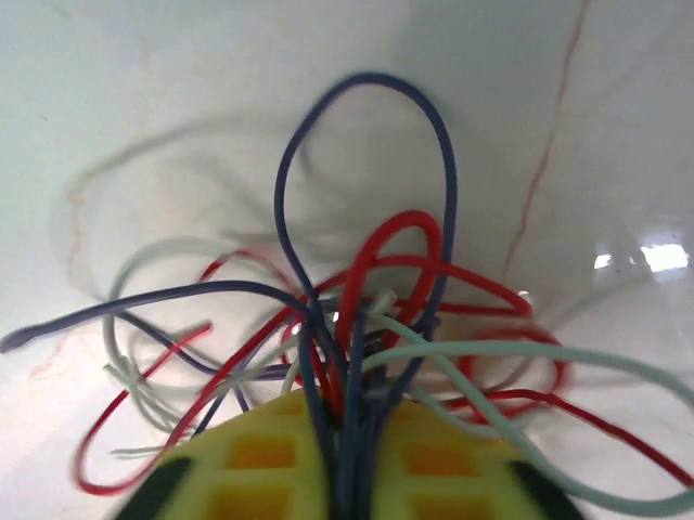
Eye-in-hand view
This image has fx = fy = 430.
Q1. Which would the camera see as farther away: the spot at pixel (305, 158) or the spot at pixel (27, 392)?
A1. the spot at pixel (27, 392)

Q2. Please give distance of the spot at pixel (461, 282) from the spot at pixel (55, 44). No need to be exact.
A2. 4 inches

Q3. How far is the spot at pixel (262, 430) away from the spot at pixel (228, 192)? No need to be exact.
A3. 2 inches

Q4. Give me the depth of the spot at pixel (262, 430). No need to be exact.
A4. 3 inches

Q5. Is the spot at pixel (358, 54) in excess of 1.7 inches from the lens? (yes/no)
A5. yes

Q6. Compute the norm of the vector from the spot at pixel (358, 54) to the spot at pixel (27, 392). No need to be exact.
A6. 7 inches

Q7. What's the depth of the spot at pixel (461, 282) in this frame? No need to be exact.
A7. 3 inches

